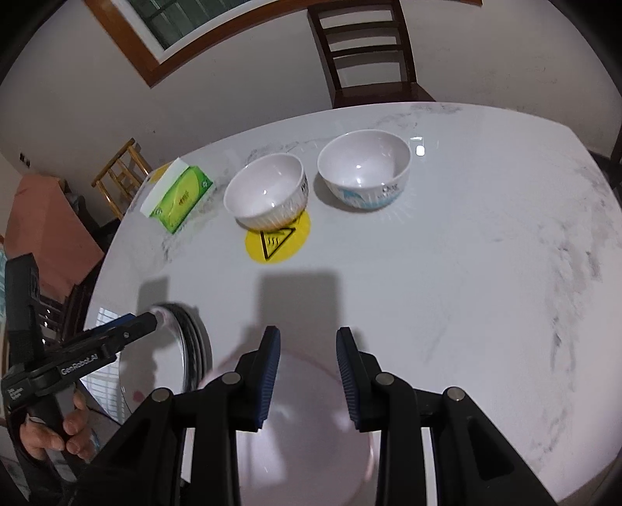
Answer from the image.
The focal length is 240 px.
In camera coordinates, the blue-patterned bowl at pixel (x=365, y=173) has a depth of 318 mm.
In camera coordinates, the ribbed white bowl at pixel (x=266, y=196) has a depth of 353 mm.
In camera coordinates, the big pink bowl at pixel (x=306, y=459) has a depth of 183 mm.
